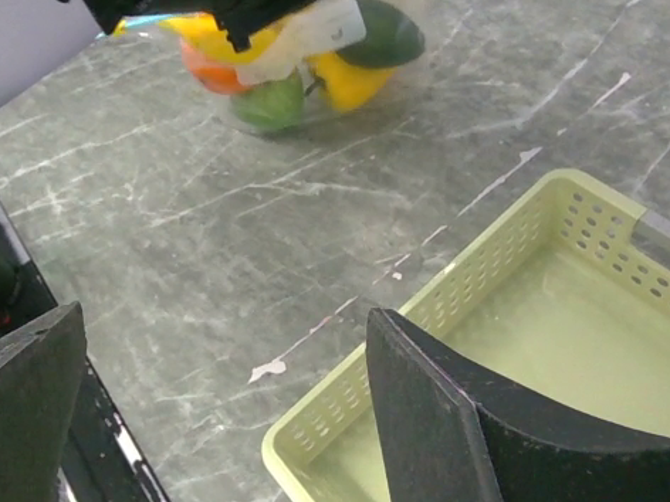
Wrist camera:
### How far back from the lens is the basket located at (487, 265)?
46.9 cm.

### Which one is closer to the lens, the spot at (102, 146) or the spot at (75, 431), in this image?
The spot at (75, 431).

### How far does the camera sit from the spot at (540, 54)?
62.6 cm.

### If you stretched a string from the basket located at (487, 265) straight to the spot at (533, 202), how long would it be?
5.5 cm.

